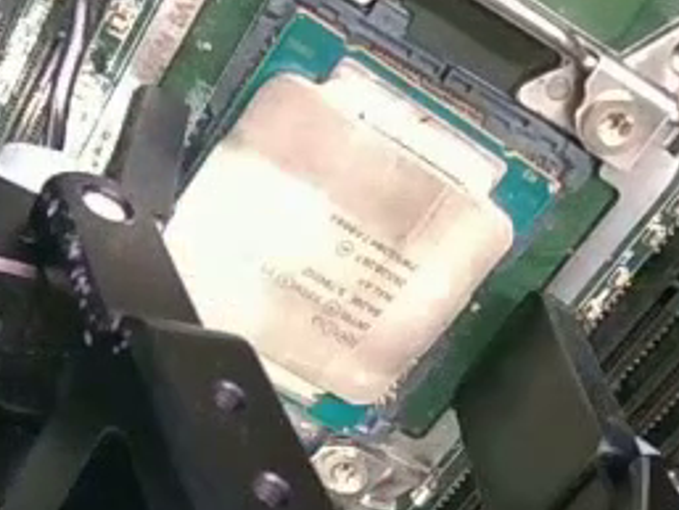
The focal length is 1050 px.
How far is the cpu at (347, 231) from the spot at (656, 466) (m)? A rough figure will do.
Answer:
0.05 meters or so.
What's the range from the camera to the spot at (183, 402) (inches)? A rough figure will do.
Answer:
The depth is 3 inches.
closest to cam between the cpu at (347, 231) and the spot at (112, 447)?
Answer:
The nearer one is the spot at (112, 447).
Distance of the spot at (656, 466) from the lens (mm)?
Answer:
Estimated at 122 millimeters.
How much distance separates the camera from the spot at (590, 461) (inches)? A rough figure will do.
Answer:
About 5 inches.
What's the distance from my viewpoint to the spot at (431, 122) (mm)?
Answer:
Its depth is about 148 millimeters.
